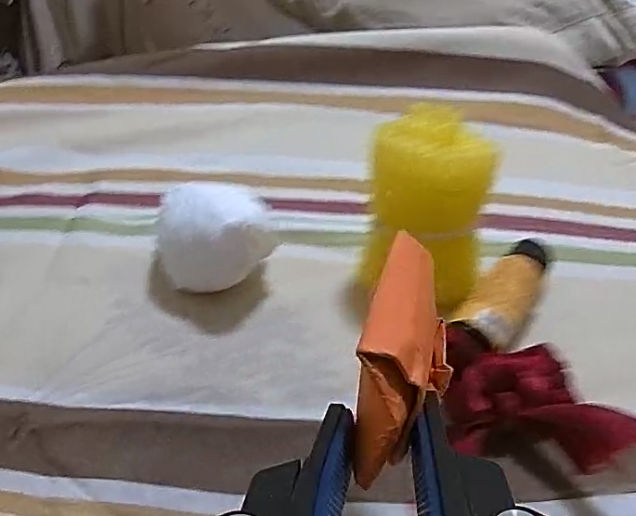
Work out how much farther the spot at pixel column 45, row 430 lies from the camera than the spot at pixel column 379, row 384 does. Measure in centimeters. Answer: 7.3
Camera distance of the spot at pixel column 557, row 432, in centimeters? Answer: 16.6
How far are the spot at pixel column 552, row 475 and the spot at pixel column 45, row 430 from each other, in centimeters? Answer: 17.4
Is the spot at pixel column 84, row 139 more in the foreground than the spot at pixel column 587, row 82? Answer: yes
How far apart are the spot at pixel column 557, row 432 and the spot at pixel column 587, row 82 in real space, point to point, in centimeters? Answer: 30.0
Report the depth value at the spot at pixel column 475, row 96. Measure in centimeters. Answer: 36.1
